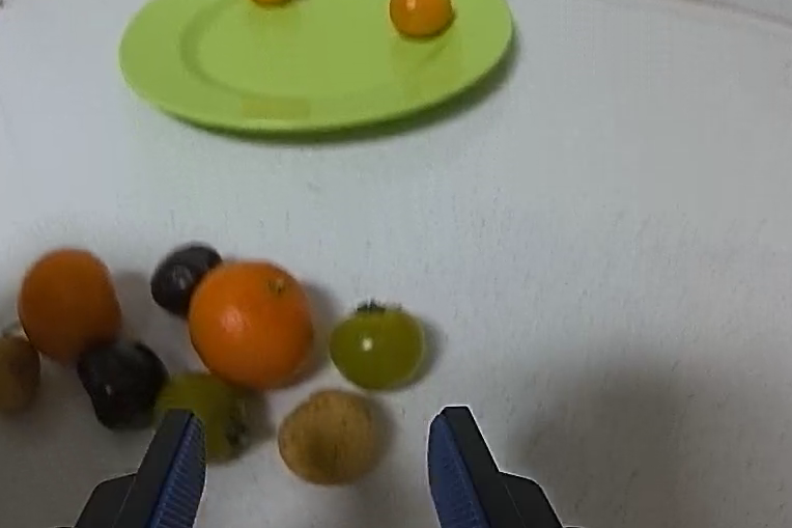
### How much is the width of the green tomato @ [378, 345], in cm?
2.9 centimeters wide.

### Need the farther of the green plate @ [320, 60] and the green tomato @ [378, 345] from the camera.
The green plate is the farther one.

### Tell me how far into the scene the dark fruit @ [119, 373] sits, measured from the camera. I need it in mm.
Around 186 millimeters.

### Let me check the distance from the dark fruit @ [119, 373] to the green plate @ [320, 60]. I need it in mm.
Estimated: 209 millimeters.

